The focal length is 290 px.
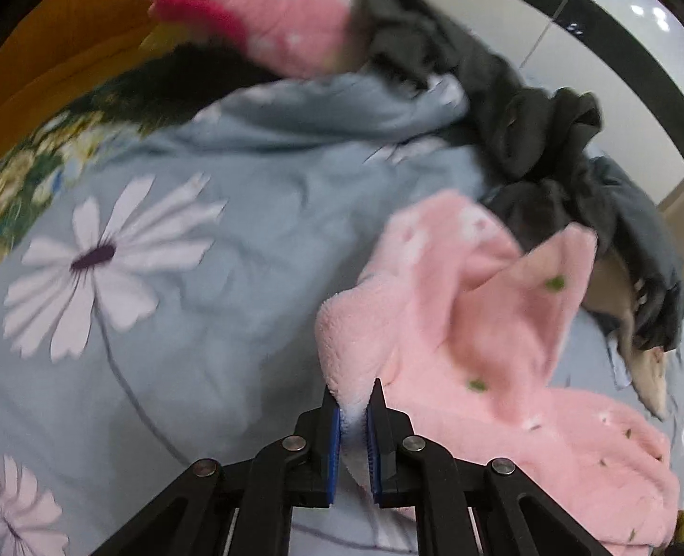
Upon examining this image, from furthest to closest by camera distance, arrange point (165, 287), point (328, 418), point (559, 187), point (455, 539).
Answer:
point (559, 187), point (165, 287), point (328, 418), point (455, 539)

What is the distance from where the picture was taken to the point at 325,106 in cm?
25.0

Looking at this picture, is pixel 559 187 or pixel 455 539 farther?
pixel 559 187

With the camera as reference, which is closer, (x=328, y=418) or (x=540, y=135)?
(x=328, y=418)

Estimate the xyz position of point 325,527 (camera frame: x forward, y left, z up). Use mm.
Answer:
(132, 11, -155)

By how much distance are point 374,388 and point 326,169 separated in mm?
223

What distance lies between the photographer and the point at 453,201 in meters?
0.213

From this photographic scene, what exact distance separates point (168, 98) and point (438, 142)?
45.6 cm

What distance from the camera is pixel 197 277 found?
0.202 meters

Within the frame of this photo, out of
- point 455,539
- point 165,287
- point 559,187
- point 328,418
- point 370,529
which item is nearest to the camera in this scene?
point 455,539

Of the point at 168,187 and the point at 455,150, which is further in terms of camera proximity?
the point at 455,150

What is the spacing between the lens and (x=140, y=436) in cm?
13.4

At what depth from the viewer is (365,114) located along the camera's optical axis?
10.16 inches

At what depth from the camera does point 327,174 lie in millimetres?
265

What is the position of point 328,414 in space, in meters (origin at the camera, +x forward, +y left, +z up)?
(0.085, 0.004, -0.043)

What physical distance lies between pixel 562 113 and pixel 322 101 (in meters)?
0.265

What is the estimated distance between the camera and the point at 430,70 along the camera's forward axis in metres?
0.250

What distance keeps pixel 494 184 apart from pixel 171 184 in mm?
334

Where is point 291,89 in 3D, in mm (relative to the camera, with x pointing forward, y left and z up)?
(249, 52, 193)

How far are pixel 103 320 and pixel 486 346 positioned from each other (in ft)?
0.914

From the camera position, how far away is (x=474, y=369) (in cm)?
17.3

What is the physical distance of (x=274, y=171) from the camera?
0.270m

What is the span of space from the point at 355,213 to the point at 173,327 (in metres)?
0.172
